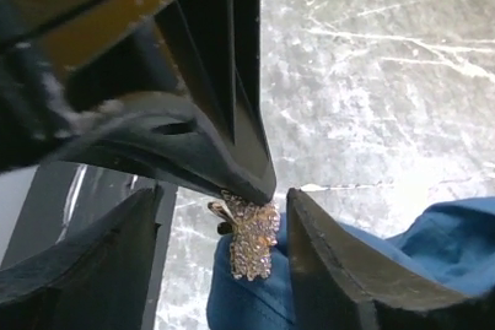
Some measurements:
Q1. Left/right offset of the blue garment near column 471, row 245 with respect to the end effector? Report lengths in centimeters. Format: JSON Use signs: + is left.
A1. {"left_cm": -15.6}

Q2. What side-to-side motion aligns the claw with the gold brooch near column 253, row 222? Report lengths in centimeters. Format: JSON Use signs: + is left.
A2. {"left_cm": -1.1}

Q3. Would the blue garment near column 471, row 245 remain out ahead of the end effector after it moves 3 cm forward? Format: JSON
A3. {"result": true}

